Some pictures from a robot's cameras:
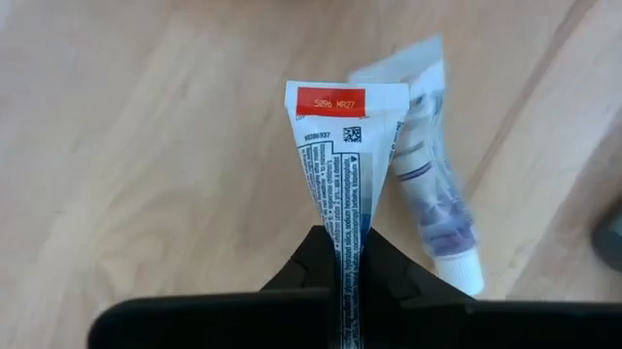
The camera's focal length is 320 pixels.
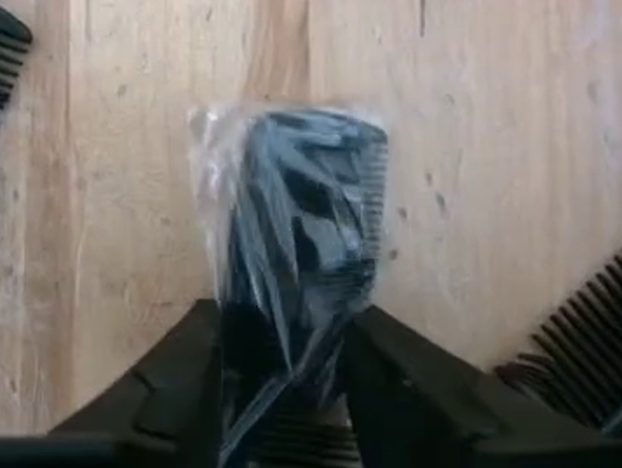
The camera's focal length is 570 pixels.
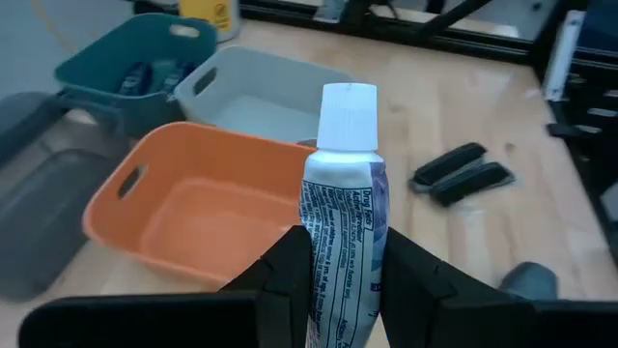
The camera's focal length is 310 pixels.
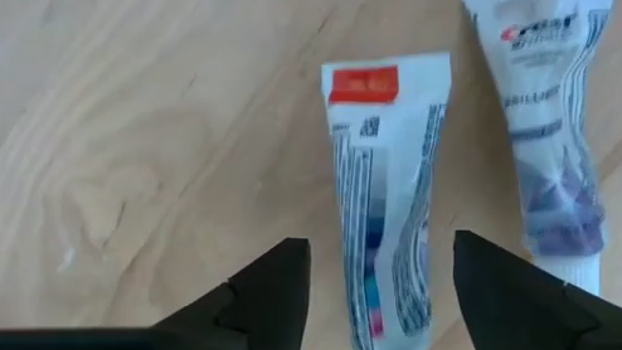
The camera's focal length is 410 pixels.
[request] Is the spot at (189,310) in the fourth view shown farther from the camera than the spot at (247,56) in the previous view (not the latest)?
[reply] No
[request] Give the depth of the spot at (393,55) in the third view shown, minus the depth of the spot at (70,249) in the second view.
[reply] 50.6 centimeters
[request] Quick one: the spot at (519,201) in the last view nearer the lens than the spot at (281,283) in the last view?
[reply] No
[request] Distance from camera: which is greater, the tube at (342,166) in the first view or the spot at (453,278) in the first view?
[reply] The spot at (453,278) in the first view
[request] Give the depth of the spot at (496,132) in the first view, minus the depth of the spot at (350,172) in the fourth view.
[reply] 3.7 centimeters
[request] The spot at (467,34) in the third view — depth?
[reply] Approx. 64.0 centimeters
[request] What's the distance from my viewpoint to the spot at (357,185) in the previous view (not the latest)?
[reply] Approx. 8.5 centimeters
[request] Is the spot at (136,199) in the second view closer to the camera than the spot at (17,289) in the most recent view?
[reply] Yes
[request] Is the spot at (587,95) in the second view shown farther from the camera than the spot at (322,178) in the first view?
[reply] Yes
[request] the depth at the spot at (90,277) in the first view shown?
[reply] Approx. 12.3 centimeters
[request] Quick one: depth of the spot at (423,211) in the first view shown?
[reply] Approx. 12.7 centimeters
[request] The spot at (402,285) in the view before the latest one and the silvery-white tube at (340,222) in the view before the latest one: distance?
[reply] Approx. 2.3 centimeters
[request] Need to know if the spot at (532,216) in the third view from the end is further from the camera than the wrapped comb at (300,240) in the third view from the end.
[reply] Yes
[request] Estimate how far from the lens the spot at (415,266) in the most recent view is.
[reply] Approx. 10.4 centimeters
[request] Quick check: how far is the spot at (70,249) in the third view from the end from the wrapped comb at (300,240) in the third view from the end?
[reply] Approx. 4.3 centimeters
